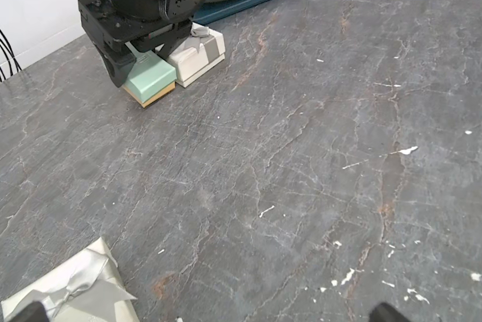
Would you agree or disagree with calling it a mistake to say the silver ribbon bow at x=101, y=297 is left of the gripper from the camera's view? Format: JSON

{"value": "disagree"}

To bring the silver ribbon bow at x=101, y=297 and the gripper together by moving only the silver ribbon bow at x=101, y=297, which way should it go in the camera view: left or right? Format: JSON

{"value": "right"}

